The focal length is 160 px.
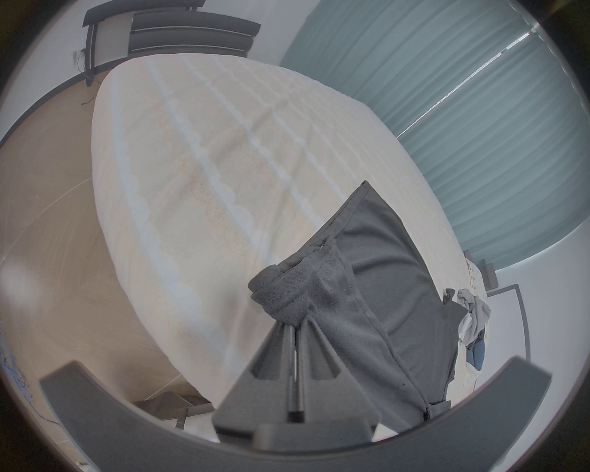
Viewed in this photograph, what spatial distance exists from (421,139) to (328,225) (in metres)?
1.574

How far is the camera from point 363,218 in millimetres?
229

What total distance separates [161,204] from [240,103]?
0.686ft

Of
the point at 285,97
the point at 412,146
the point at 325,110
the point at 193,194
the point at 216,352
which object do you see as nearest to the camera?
the point at 216,352

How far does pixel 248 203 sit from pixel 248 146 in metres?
0.084

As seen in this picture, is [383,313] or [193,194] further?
[383,313]

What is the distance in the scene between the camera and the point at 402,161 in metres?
0.606

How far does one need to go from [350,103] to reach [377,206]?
721mm

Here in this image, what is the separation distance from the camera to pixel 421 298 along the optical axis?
25.0 cm

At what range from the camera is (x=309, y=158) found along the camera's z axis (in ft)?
0.750

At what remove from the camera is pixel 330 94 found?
0.502 m

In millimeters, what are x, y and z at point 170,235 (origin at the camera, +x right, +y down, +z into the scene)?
(-95, -1, 104)

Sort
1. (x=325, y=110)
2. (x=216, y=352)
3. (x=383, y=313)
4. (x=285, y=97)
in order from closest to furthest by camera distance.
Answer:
(x=216, y=352) → (x=383, y=313) → (x=285, y=97) → (x=325, y=110)

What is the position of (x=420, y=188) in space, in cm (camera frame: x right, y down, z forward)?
(60.3, -22.9, 61.5)

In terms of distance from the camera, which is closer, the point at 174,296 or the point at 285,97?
the point at 174,296

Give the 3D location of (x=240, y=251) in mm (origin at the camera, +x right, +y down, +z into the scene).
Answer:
(-45, 13, 129)

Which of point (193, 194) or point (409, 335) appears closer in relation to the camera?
point (193, 194)

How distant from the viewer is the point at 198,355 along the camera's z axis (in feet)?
0.283

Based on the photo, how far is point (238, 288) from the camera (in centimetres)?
11.8

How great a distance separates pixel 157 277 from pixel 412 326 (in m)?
0.347

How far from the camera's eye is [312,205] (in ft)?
0.636

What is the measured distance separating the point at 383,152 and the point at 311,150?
1.306ft

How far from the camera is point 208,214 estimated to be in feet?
0.414
